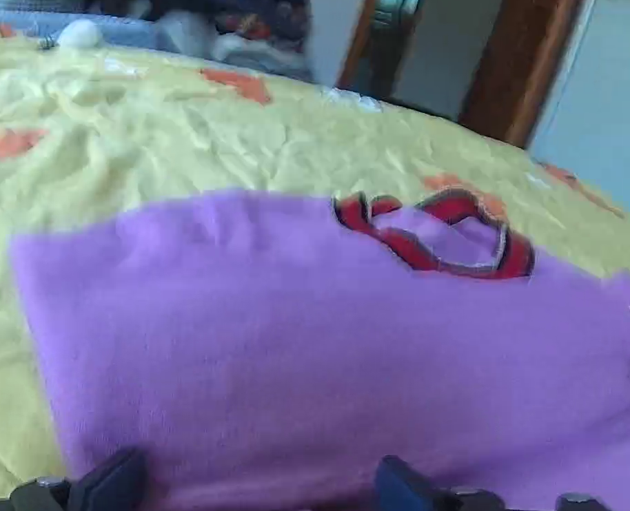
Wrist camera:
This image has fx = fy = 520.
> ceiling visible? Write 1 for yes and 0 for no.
0
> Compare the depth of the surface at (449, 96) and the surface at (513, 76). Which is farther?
The surface at (449, 96)
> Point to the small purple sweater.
(285, 343)
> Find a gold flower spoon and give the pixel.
I don't see the gold flower spoon anywhere in the frame.
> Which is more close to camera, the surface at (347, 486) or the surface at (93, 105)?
The surface at (347, 486)
